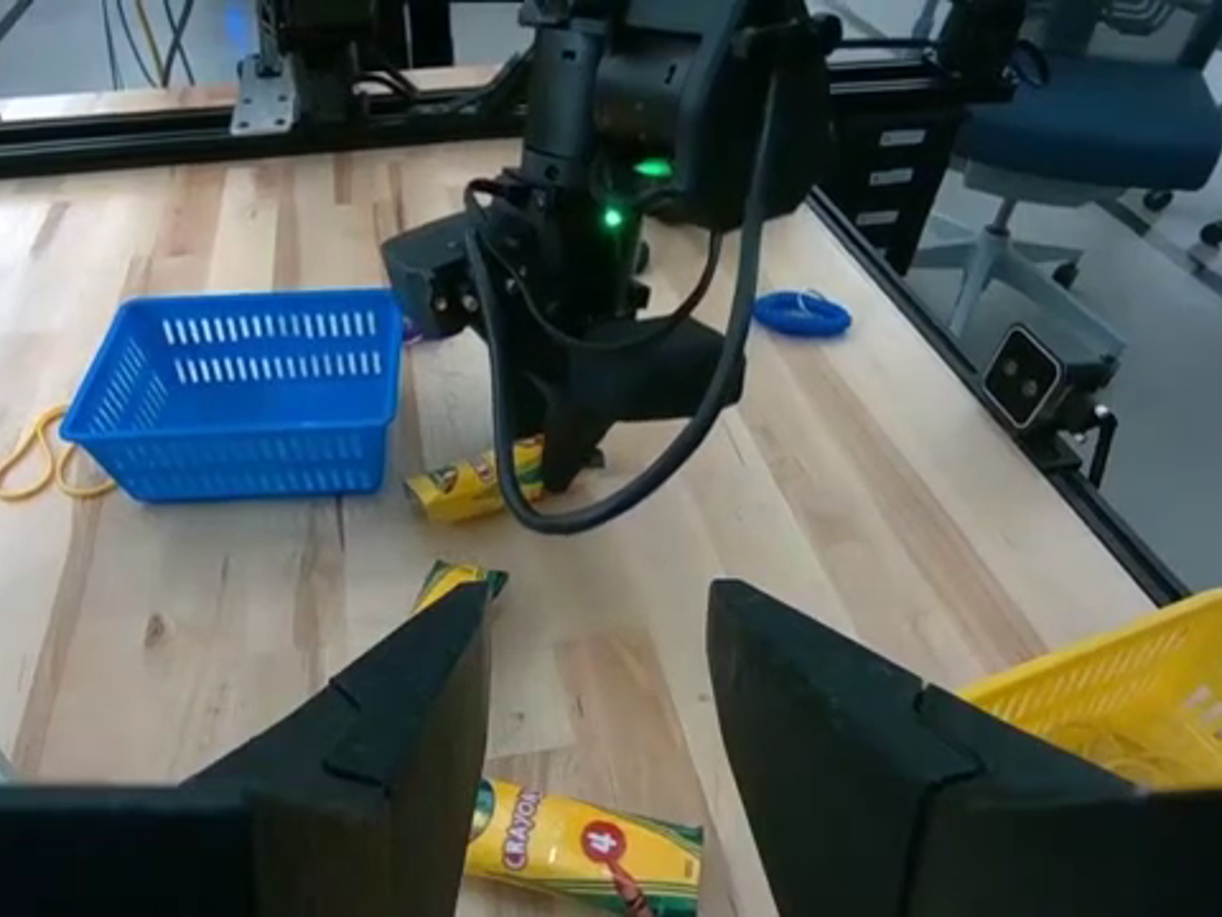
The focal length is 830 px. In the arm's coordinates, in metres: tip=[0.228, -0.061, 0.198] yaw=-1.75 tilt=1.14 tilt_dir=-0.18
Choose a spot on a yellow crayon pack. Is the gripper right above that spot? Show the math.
Yellow crayon pack: pixel (584, 852)
Going straight down, the gripper lands: below the image
Offset right in the image ≈ 0.007 m
Offset up in the image ≈ 0.041 m
Image right, in the arm's axes = (cos(yaw), sin(yaw)) = (cos(-1.75), sin(-1.75)) = (-0.178, -0.984)
Image up, in the arm's axes = (-sin(yaw), cos(yaw)) = (0.984, -0.178)
Move = offset right × image right + offset up × image up = 0.007 × (-0.178, -0.984) + 0.041 × (0.984, -0.178) = (0.039, -0.014) m
Target = tip + move = (0.228, -0.061) + (0.039, -0.014) = (0.267, -0.075) m
Length of the move = √(0.039² + (-0.014)²) = 0.041 m
Lined up (within 0.02 m)? 0.041 ≥ 0.02, so no
